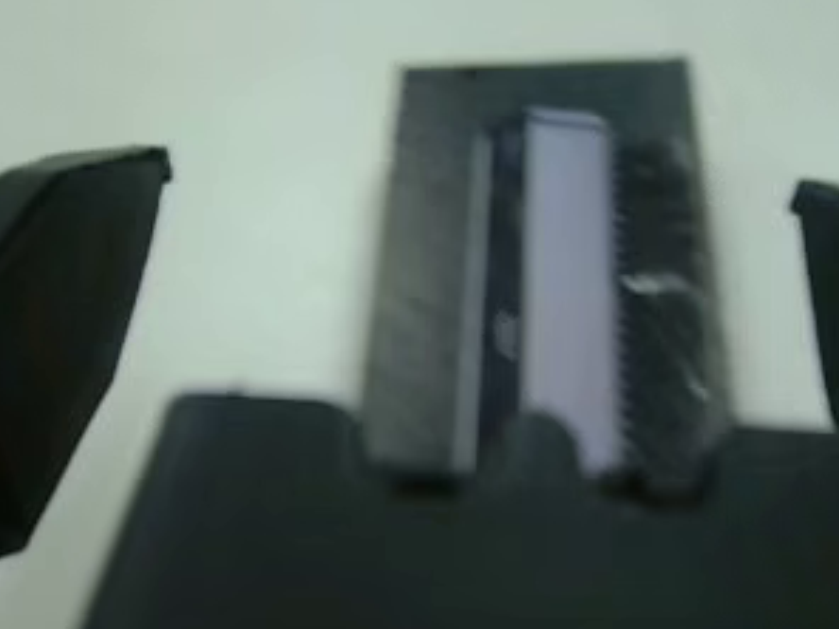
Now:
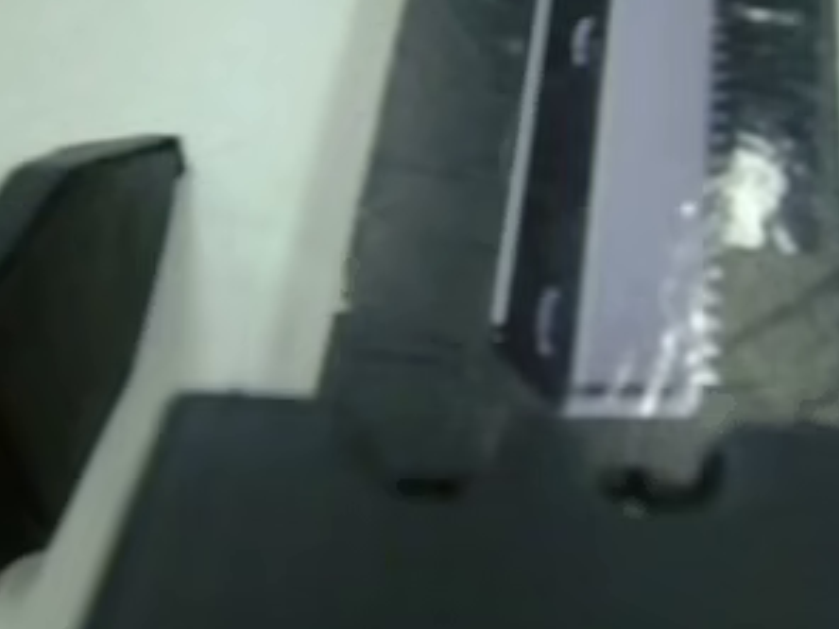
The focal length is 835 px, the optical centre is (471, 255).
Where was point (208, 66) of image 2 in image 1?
[182, 358]
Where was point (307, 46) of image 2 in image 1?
[256, 327]
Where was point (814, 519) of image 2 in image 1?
on the gripper
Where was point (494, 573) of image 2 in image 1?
on the gripper
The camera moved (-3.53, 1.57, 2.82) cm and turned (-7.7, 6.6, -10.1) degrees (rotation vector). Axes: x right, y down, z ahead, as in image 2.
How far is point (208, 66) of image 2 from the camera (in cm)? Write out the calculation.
Same point in image 1: (182, 358)
Lens distortion: small
Corrected for the turn = (182, 358) rotated by (7.7, -6.6, 10.1) degrees = (66, 185)
Parallax in x = 66 − 208 = -142 px
Pixels from centre = 66 − 471 = -405 px
Depth = (focal length × move right − pixels from centre × move ahead) ÷ parallax = (835 × (-3.53) − (-405) × 2.82) ÷ (-142) = (-2947.55 − (-1142.1)) ÷ (-142) = -1805.45 ÷ (-142) = 12.7 cm
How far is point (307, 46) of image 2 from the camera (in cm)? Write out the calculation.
Same point in image 1: (256, 327)
Lens distortion: small
Corrected for the turn = (256, 327) rotated by (7.7, -6.6, 10.1) degrees = (150, 167)
Parallax in x = 150 − 307 = -157 px
Pixels from centre = 150 − 471 = -321 px
Depth = (focal length × move right − pixels from centre × move ahead) ÷ parallax = (835 × (-3.53) − (-321) × 2.82) ÷ (-157) = (-2947.55 − (-905.22)) ÷ (-157) = -2042.33 ÷ (-157) = 13.0 cm
